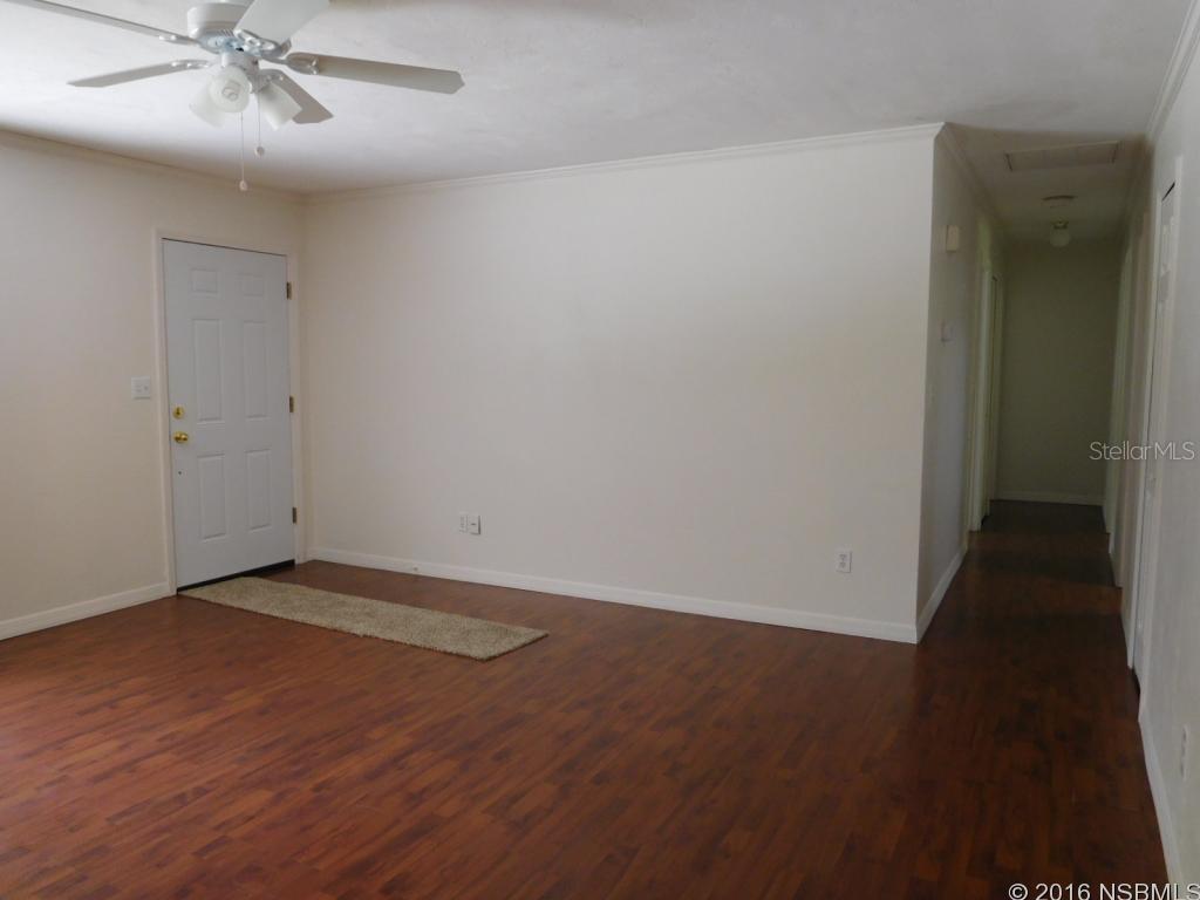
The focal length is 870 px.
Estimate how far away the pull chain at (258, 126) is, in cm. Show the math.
Edge pixels: (259, 101), (259, 158)
Physical size ≈ 17.1 cm
Size in pixels = 158 - 101 = 57 px
Distance from the camera = focal length × physical size / size in pixels = 870 × 17.1 / 57 = 261.0 cm
